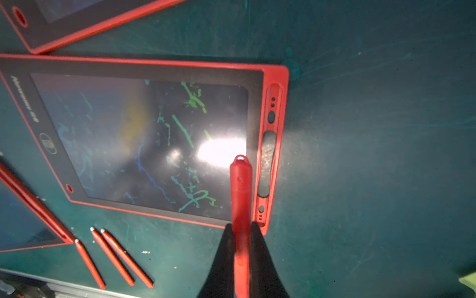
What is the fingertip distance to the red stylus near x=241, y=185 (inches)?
About 1.3 inches

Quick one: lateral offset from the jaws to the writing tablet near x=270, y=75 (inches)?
Right: 0.8 inches

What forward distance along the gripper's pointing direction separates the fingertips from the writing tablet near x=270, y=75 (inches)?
About 1.9 inches

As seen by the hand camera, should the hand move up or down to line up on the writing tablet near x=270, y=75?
Up

